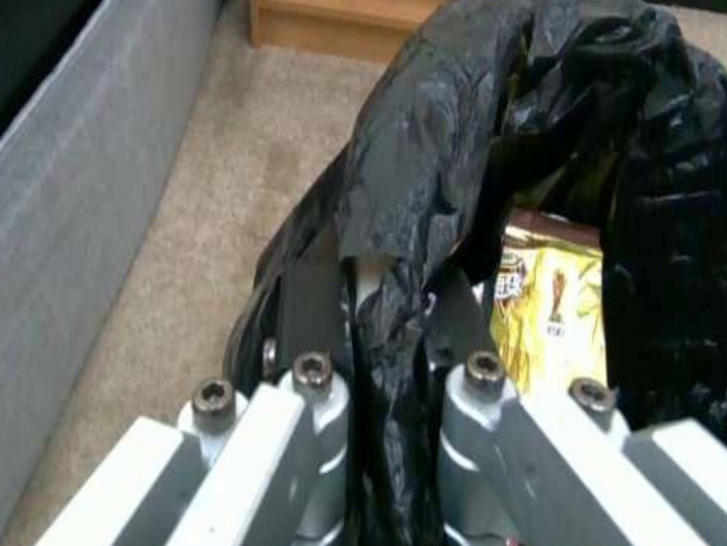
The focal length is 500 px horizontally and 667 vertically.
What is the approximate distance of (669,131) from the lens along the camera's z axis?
184mm

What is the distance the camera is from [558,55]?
6.22 inches

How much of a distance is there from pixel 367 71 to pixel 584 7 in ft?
2.209

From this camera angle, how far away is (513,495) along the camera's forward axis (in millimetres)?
88

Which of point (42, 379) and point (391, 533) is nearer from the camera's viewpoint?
point (391, 533)

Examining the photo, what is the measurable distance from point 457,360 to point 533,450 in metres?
0.021

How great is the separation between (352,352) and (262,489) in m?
0.034

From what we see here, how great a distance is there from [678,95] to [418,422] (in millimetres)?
142

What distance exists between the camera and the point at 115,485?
0.070 metres

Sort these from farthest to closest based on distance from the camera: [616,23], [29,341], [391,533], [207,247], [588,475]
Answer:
[207,247]
[29,341]
[616,23]
[391,533]
[588,475]

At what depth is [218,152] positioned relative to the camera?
26.07 inches

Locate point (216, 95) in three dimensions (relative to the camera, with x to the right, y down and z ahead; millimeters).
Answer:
(-222, -200, 726)

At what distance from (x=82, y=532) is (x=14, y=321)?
37.2 cm

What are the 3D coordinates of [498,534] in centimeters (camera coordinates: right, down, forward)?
(2.6, 3.8, 9.9)

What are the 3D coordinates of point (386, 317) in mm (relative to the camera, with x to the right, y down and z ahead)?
(5, 7, 103)

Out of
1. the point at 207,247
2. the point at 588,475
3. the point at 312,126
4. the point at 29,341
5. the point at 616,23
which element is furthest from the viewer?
the point at 312,126

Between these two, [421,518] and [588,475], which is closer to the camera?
[588,475]

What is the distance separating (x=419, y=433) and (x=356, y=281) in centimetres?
2.7

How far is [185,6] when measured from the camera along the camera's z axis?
2.043ft

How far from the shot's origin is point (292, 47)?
2.674 feet

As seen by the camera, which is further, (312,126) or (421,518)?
(312,126)

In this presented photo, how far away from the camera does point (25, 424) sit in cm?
38.9

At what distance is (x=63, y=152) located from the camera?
1.255ft
